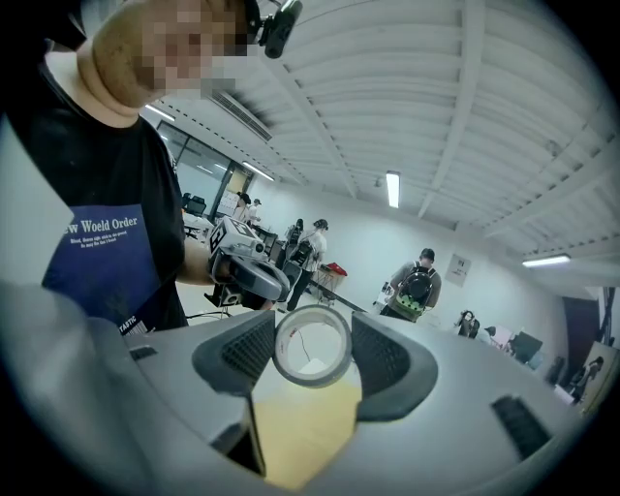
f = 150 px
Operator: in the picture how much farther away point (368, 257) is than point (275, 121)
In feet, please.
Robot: Approximately 4.2ft
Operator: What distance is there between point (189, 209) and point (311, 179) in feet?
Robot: Approximately 12.0ft
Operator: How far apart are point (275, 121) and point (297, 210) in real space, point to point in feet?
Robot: Approximately 9.0ft
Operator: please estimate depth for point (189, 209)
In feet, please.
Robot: Approximately 10.5ft
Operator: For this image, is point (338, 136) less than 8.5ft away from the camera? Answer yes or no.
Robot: Yes
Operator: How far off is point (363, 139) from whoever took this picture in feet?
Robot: Approximately 5.8ft
